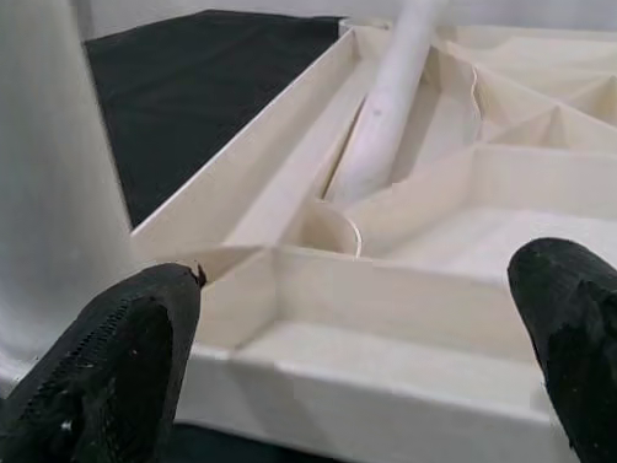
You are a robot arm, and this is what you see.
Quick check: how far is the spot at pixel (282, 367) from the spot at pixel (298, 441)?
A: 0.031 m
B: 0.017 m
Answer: A
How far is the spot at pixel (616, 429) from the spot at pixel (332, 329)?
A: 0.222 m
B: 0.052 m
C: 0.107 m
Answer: C
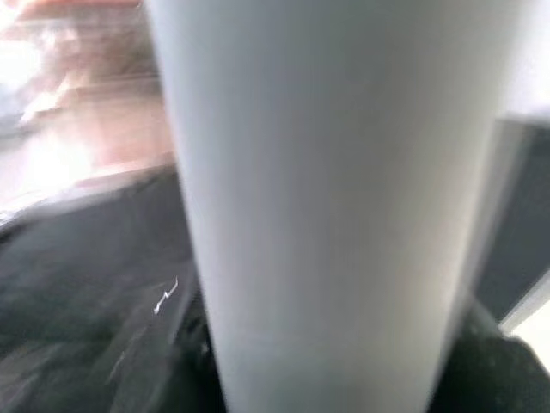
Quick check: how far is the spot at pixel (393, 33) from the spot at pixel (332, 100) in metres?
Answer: 0.010 m
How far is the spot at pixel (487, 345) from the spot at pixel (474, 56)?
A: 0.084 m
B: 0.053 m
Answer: B
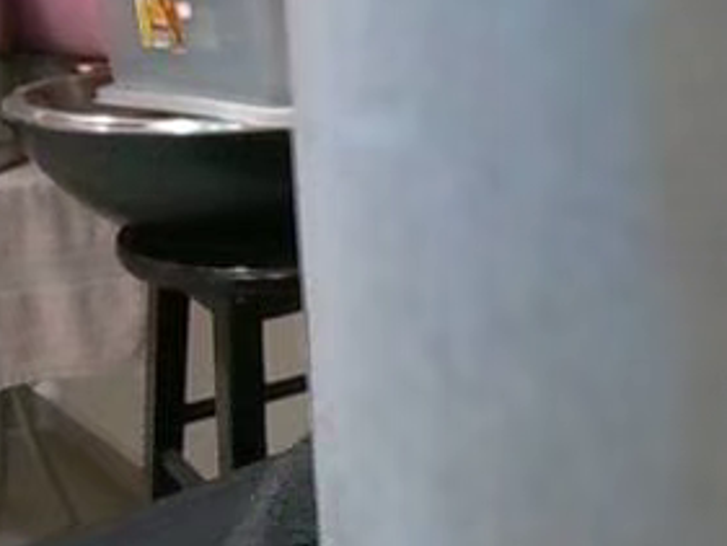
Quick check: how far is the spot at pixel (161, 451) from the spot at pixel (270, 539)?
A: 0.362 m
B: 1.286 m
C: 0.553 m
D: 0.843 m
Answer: D
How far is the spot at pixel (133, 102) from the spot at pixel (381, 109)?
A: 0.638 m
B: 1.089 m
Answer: A
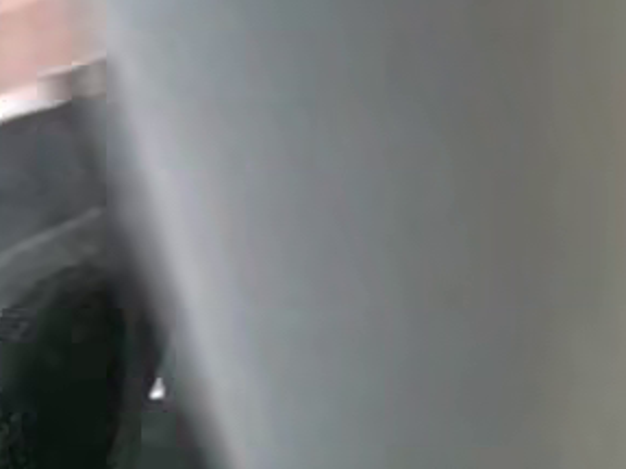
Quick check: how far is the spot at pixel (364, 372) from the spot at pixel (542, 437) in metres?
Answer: 0.013 m
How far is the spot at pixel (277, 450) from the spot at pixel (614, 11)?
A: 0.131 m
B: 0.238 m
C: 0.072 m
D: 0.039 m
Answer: D
